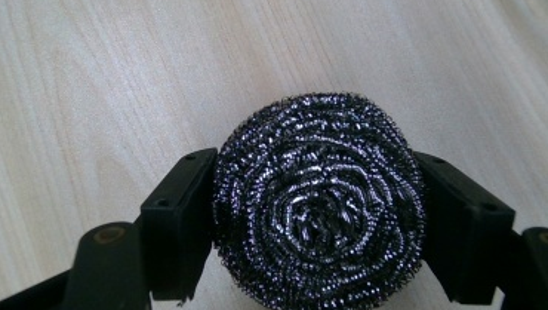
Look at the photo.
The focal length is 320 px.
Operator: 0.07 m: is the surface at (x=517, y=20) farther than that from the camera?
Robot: yes
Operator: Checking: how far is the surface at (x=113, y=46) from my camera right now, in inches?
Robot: About 4.7 in.
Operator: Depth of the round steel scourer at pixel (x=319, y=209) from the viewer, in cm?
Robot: Its depth is about 7.3 cm.
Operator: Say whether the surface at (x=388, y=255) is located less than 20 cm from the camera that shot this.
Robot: yes
